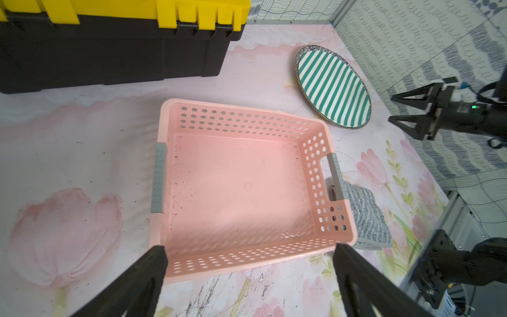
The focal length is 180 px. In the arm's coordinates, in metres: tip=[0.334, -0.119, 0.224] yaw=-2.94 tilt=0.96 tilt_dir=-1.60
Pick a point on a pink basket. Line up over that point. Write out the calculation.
Pink basket: at (243, 210)
Spot straight below the gripper: (207, 249)
Error right in the picture ≈ 0.057 m
Error up in the picture ≈ 0.057 m
Picture right, in the arm's axes = (cos(yaw), sin(yaw)) = (cos(-2.94), sin(-2.94)) = (-0.980, -0.200)
Picture up, in the arm's axes = (-sin(yaw), cos(yaw)) = (0.200, -0.980)
Move = error right * picture right + error up * picture up = 0.057 * (-0.980, -0.200) + 0.057 * (0.200, -0.980) = (-0.044, -0.067) m
New position = tip + move = (0.334, -0.119) + (-0.044, -0.067) = (0.290, -0.186) m
Length of the move = sqrt((-0.044)^2 + (-0.067)^2) = 0.080 m
Already lined up (within 0.02 m)? 0.080 >= 0.02, so no
